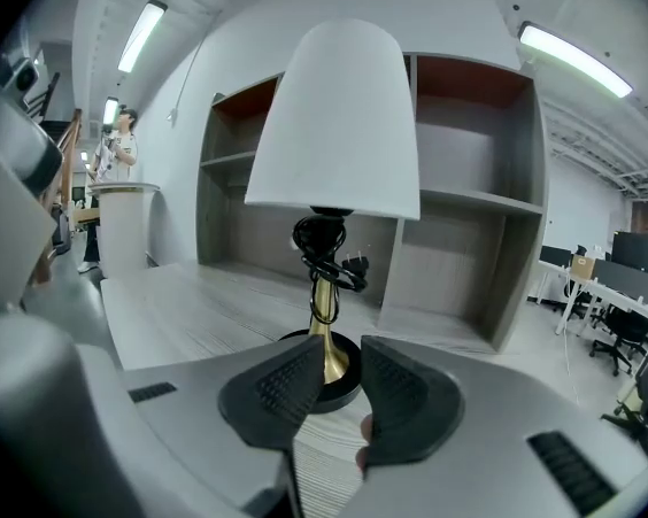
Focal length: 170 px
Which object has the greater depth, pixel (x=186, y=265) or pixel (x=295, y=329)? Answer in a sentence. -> That's pixel (x=186, y=265).
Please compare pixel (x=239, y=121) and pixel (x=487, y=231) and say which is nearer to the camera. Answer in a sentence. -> Pixel (x=487, y=231) is closer to the camera.
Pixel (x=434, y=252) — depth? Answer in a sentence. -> The depth is 35.2cm.
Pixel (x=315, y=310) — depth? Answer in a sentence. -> Its depth is about 18.3cm.
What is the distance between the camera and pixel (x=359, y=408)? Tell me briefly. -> 16.2cm, roughly.
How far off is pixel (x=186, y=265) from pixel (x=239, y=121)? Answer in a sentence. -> I get 54.8cm.
